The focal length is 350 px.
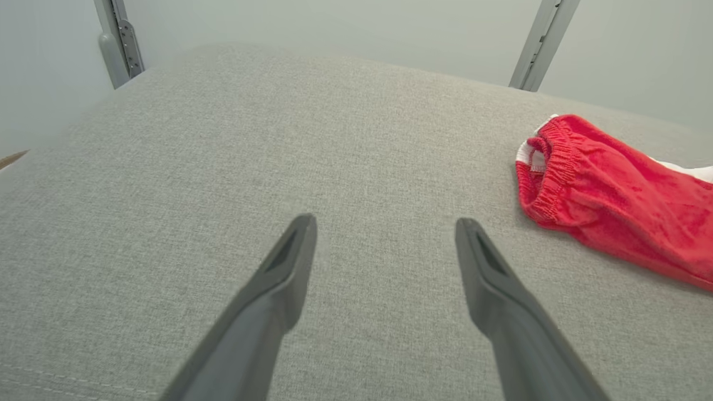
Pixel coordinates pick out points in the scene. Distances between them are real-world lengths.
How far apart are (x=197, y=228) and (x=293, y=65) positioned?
0.287m

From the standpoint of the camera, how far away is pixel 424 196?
28.1 cm

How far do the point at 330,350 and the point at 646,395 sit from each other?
198 mm

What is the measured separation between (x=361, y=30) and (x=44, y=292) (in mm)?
796

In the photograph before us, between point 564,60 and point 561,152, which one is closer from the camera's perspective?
point 561,152

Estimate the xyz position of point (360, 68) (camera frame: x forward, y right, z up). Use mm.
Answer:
(472, 7, 177)

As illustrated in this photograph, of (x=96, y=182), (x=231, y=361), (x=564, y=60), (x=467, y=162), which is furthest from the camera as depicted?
(x=564, y=60)

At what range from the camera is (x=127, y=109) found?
34.7 centimetres

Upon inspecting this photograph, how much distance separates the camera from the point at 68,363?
0.189m

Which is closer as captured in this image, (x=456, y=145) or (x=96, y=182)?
(x=96, y=182)

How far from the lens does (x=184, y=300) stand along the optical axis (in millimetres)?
209

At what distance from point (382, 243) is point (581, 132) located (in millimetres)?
199

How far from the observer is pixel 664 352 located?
0.211 meters

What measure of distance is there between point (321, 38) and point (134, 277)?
2.546 feet

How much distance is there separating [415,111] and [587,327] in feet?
0.853

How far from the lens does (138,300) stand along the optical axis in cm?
20.7

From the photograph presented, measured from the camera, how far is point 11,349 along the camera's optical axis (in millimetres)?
189

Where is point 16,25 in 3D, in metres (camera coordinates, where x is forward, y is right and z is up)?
(0.562, -0.551, 0.284)

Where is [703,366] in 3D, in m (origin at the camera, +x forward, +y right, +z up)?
(0.207, 0.232, -0.111)

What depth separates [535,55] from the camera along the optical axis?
0.807 metres

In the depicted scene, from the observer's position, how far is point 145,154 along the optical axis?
11.45 inches

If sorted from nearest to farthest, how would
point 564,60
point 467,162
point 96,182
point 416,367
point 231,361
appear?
point 231,361 < point 416,367 < point 96,182 < point 467,162 < point 564,60

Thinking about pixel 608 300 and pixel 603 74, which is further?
pixel 603 74
